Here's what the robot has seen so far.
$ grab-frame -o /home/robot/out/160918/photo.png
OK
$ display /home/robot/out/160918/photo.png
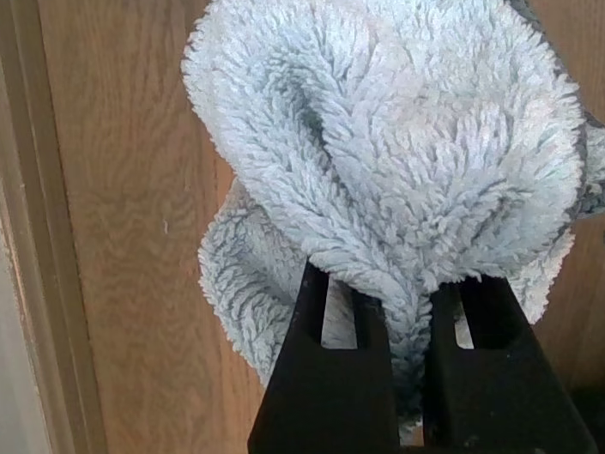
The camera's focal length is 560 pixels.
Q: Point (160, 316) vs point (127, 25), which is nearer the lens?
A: Between point (160, 316) and point (127, 25), the one closer to the camera is point (127, 25).
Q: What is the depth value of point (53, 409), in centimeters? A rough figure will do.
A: Along the camera's viewing axis, point (53, 409) is 55 cm out.
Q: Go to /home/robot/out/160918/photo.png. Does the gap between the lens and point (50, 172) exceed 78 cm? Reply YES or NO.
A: NO
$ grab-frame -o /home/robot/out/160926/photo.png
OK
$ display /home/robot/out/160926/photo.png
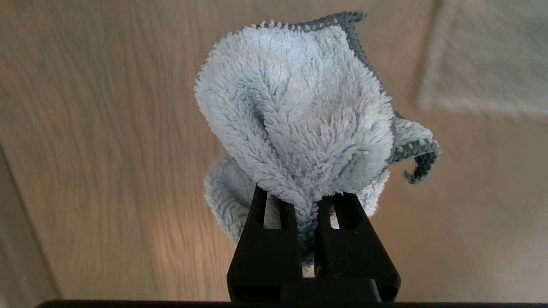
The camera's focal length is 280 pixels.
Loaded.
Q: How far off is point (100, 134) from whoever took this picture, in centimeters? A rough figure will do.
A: The estimated depth of point (100, 134) from the camera is 26 cm.
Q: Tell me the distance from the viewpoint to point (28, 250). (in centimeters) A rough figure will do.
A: In camera coordinates, point (28, 250) has a depth of 31 cm.
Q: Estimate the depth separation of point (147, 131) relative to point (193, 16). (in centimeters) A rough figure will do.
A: Along the optical axis, point (147, 131) lies beyond point (193, 16) by 4 cm.
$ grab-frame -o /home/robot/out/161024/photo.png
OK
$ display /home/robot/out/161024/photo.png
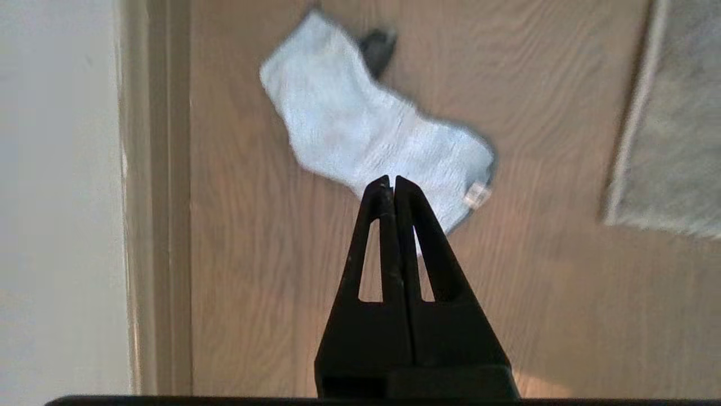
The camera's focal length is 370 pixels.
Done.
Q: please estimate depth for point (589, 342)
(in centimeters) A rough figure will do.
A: Point (589, 342) is at a depth of 36 cm.
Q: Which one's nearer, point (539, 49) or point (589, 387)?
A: Depth-wise, of point (539, 49) and point (589, 387), the nearer is point (539, 49).
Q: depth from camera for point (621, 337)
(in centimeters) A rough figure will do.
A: Point (621, 337) is at a depth of 36 cm.
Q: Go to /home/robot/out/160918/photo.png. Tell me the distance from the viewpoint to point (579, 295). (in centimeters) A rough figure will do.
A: In camera coordinates, point (579, 295) has a depth of 53 cm.
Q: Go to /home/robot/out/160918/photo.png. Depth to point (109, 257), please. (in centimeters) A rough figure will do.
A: Looking through the camera, point (109, 257) is about 55 cm away.
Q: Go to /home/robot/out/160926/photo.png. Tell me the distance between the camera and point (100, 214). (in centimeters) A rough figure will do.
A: The distance between the lens and point (100, 214) is 31 cm.
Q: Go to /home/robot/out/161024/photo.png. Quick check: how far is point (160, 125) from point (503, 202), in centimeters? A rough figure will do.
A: The distance of point (160, 125) from point (503, 202) is about 31 cm.
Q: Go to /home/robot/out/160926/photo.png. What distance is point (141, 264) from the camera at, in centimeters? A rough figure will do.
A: Relative to the camera, point (141, 264) sits at a depth of 34 cm.
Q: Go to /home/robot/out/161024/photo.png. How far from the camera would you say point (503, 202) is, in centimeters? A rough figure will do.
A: The range from the camera to point (503, 202) is 34 cm.
